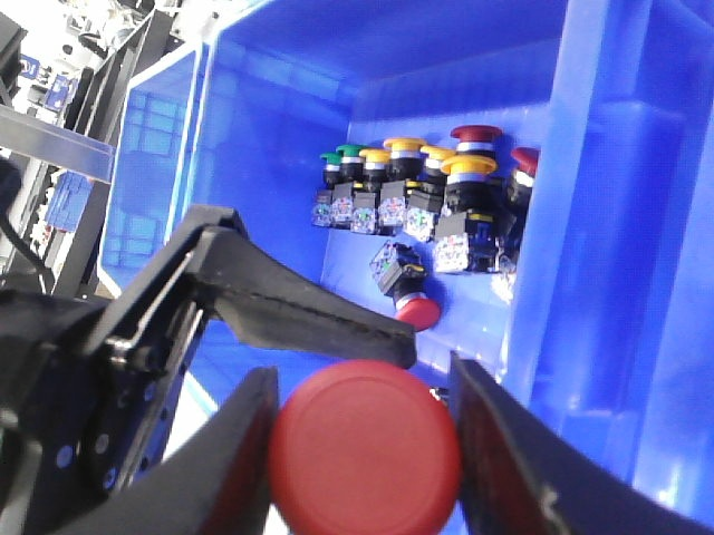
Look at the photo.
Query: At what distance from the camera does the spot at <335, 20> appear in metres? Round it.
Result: 0.41
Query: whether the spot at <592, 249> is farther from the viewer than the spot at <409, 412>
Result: yes
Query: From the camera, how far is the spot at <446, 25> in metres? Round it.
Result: 0.38
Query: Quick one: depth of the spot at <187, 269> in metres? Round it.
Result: 0.18
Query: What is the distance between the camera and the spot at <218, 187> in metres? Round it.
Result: 0.54
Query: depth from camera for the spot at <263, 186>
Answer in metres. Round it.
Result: 0.56
